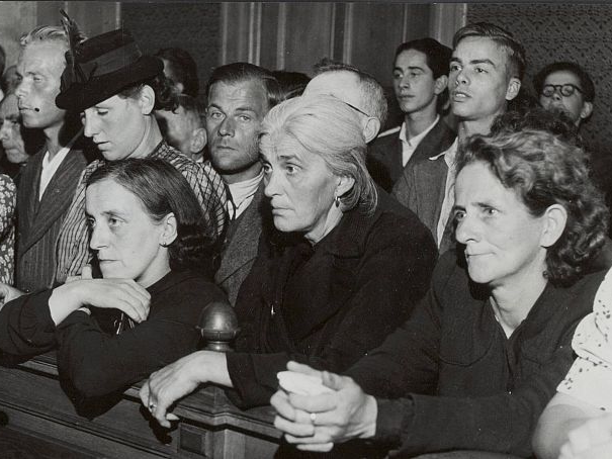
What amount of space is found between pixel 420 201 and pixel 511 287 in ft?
3.91

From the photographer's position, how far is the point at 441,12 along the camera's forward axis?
4.73 metres

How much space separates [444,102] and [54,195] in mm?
1924

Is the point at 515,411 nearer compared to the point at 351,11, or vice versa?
the point at 515,411

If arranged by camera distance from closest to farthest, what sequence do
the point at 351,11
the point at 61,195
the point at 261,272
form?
the point at 261,272
the point at 61,195
the point at 351,11

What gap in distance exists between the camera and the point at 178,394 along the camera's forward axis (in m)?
2.04

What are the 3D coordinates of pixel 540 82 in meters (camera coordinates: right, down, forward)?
(1.00, -0.62, 3.92)

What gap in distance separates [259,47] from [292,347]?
323cm

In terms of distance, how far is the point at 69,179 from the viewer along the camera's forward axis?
3387 millimetres

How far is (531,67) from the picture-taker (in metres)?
4.09

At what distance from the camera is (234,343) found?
2.46 metres

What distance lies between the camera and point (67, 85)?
3.21 metres

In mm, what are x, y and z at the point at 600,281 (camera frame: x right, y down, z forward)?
(642, 114, 2019)

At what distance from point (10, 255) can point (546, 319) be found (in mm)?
2008

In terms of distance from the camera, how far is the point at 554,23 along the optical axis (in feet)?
13.3

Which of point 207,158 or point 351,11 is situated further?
point 351,11

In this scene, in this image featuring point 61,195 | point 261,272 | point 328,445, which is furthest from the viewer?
point 61,195

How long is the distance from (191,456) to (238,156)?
1456mm

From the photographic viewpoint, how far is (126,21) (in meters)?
5.71

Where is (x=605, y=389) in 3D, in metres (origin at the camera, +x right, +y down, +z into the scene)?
(0.56, 0.30, 1.73)

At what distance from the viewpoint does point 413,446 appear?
1758mm

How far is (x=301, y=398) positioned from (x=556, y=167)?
0.82 m
